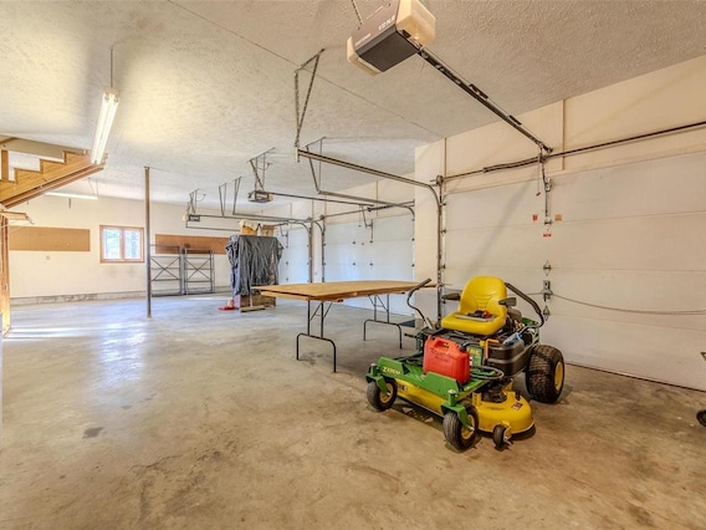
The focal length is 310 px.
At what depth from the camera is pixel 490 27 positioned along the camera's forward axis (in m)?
2.72

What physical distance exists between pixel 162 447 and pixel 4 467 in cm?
87

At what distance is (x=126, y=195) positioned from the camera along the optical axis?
955 cm

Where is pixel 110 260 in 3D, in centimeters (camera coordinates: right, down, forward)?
(-806, -15, 976)

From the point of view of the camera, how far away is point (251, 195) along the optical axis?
623 centimetres

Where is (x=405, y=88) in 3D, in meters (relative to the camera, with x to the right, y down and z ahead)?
(0.61, -2.08, 3.69)

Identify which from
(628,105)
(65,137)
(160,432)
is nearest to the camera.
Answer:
(160,432)

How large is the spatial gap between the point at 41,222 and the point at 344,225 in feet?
29.0

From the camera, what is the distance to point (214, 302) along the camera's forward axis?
360 inches

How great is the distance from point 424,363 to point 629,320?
2.65m

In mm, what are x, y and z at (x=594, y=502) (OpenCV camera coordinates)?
(1252, 1233, 1681)

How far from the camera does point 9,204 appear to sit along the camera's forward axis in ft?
16.2

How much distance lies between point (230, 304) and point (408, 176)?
5614 mm

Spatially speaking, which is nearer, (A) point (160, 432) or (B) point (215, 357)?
(A) point (160, 432)

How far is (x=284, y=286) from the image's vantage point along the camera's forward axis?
3.96 meters

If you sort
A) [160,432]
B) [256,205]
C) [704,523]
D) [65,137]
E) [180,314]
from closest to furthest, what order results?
[704,523], [160,432], [65,137], [180,314], [256,205]

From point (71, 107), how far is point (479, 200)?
577 centimetres

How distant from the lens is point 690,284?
127 inches

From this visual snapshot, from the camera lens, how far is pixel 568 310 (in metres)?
3.93

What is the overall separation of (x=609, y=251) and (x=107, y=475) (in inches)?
194

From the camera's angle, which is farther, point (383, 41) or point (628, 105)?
point (628, 105)

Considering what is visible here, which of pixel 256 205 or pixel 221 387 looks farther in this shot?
pixel 256 205

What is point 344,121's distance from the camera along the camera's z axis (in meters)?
4.47
